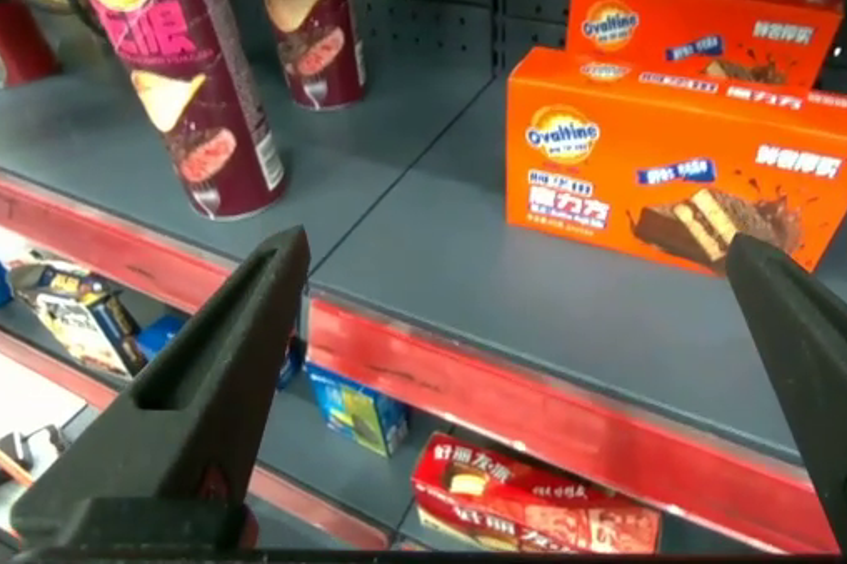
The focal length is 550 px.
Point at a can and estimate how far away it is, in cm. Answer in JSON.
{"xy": [160, 2], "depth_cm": 27.0}
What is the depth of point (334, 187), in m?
0.39
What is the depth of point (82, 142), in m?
0.43
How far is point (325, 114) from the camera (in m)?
0.46
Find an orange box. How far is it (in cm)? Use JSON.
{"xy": [664, 162], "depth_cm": 28.9}
